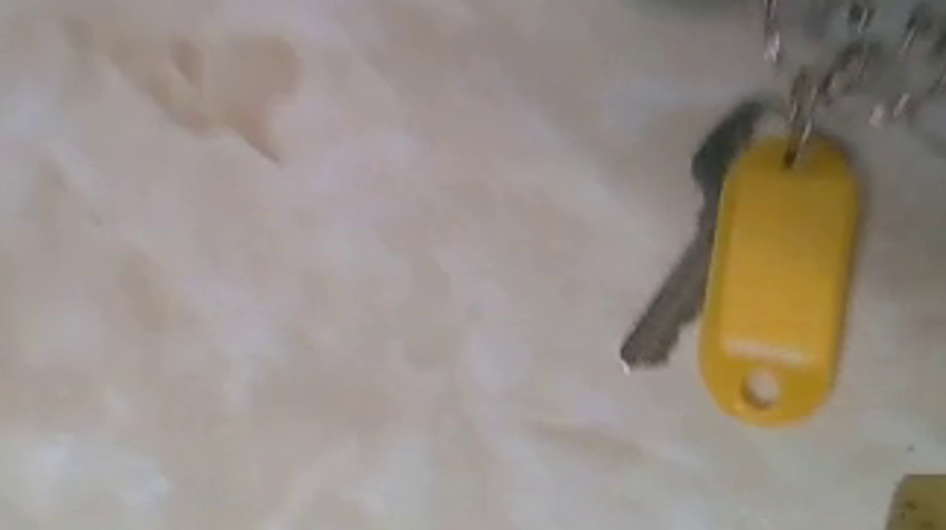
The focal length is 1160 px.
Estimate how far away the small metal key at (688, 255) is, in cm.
20.8
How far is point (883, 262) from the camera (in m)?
0.19
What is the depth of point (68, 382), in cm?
26.9
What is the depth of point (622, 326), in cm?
20.8
